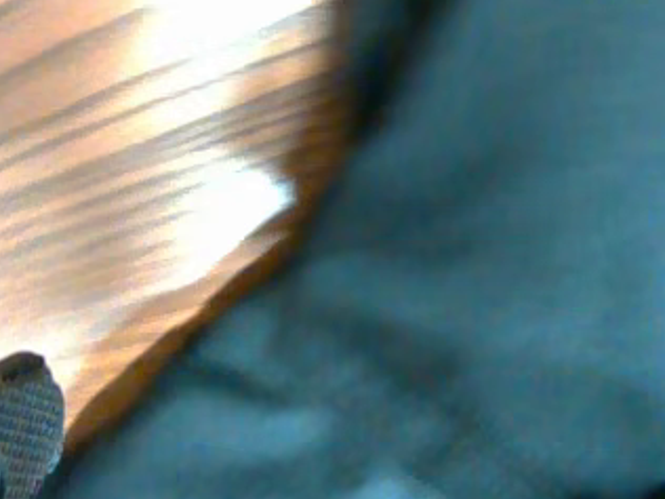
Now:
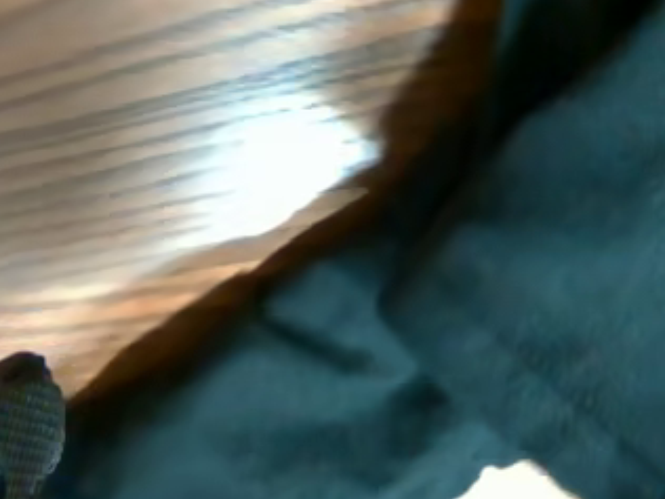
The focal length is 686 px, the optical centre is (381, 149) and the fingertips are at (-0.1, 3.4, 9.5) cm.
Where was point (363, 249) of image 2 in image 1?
[278, 289]
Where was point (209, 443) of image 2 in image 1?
[158, 485]
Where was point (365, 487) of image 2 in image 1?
out of view
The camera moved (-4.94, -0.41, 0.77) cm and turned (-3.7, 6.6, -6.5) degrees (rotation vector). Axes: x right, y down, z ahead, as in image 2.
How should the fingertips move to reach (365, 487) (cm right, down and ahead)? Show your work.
Same point in image 1: out of view, so can't triangulate
Depth ≈ 21.7 cm
Right of the camera = (x − centre x) × depth ÷ focal length = (365 − 381) × 21.7 ÷ 686 = -0.5 cm
Down from the camera = (y − centre y) × depth ÷ focal length = (487 − 149) × 21.7 ÷ 686 = 10.7 cm
Offset = (right, down, depth) − fingertips = (-0.5, 10.7, 21.7) − (-0.1, 3.4, 9.5) = (-0.4, 7.3, 12.2) cm
Between the fingers? no
